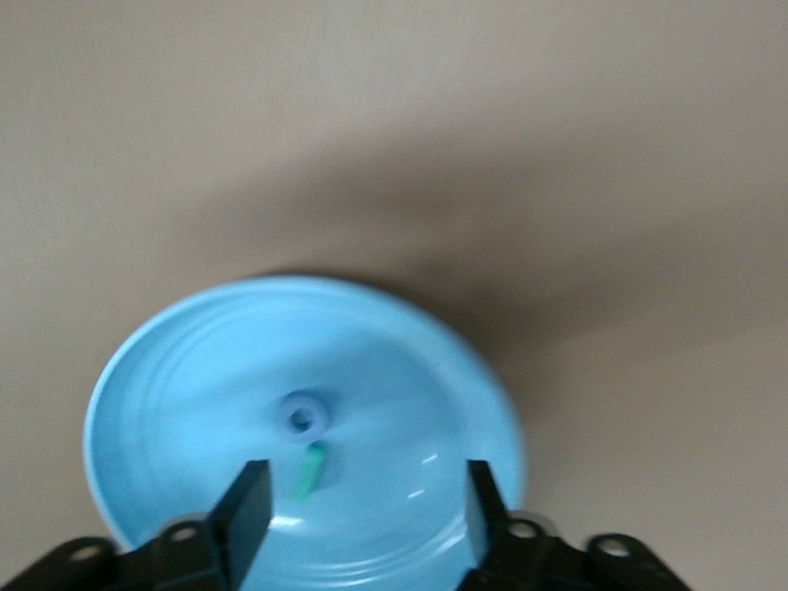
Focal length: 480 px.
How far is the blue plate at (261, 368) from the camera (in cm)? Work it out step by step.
Physical span ≈ 18.8 cm
Edges: (85, 433), (518, 433)
Span in pixels = 518 − 85 = 433 px
Distance = focal length × physical span / span in pixels = 480 × 18.8 / 433 = 20.8 cm
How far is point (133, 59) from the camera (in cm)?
18.1
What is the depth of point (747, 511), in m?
0.252
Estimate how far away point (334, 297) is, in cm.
20.1
